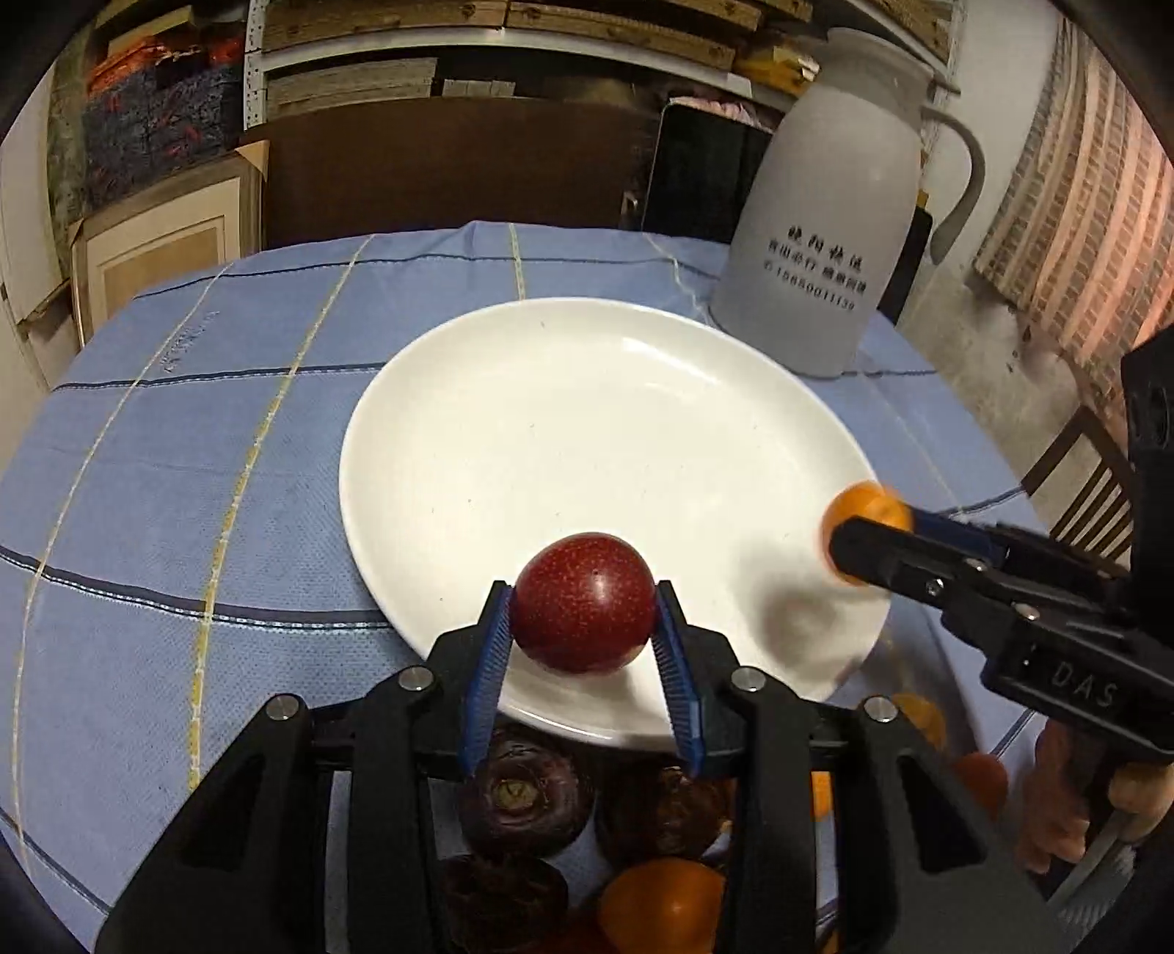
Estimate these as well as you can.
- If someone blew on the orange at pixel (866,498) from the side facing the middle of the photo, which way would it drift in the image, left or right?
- right
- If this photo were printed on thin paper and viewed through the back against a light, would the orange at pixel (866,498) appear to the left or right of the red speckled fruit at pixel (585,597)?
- left
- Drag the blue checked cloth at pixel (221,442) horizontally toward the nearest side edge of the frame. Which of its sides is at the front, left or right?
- left
